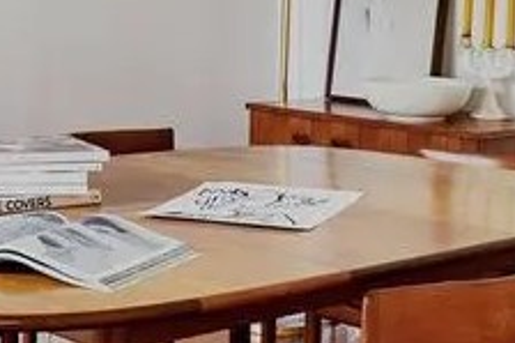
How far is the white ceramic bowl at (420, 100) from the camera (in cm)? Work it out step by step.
Edges: (365, 97), (472, 97)
Physical size ≈ 31.1 cm
Size in the image = 472 - 365 = 107 px
Focal length ≈ 1380 px
Distance = focal length · physical size / size in the image = 1380 · 31.1 / 107 = 401.1 cm
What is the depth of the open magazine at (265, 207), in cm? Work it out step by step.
Edges: (146, 217), (358, 195)
Physical size ≈ 37.6 cm
Size in the image = √((358 - 146)² + (217 - 195)²) = 213 px
Distance = focal length · physical size / size in the image = 1380 · 37.6 / 213 = 243.6 cm
